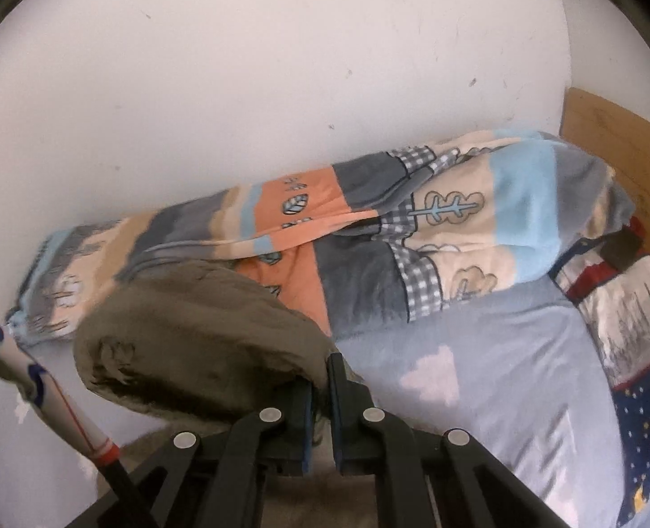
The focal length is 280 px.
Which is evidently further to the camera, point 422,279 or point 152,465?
point 422,279

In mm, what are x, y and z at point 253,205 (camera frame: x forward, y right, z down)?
(540, -145, -121)

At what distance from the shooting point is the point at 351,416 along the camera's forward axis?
73 millimetres

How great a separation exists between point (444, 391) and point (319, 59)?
0.788 metres

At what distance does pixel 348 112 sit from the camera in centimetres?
68.6

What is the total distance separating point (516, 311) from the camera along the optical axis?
0.401m

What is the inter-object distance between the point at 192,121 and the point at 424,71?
2.220 feet

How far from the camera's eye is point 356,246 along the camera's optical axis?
1.476 ft

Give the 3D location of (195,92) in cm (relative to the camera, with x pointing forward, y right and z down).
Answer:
(61.6, -36.0, -50.5)

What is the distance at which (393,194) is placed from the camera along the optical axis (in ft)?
1.532

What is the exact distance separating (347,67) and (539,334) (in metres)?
0.752

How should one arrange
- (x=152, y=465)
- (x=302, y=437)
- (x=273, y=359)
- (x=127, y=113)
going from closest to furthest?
1. (x=152, y=465)
2. (x=302, y=437)
3. (x=273, y=359)
4. (x=127, y=113)

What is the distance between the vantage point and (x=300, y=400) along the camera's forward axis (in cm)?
8.2

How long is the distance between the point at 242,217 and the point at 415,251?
1.057ft

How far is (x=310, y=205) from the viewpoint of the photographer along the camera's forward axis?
1.629ft

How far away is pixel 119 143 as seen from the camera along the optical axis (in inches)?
26.48

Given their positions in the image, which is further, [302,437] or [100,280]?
[100,280]

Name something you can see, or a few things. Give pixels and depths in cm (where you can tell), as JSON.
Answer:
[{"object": "pillow", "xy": [634, 338]}, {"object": "white wall", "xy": [231, 92], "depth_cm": 63.0}, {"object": "wooden headboard", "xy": [612, 132]}]
